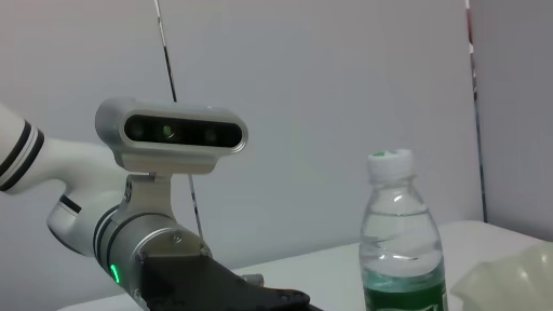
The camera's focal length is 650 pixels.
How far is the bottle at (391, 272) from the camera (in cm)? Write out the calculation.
Real size ~ 5.7 cm
Endpoints: (362, 276), (443, 267)
Apparent size = sqrt((443 - 362)**2 + (276 - 267)**2) = 81 px
Distance = focal length * real size / apparent size = 650 * 5.7 / 81 = 45.7 cm
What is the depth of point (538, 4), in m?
0.737
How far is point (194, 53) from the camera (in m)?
0.828
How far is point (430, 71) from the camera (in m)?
0.879
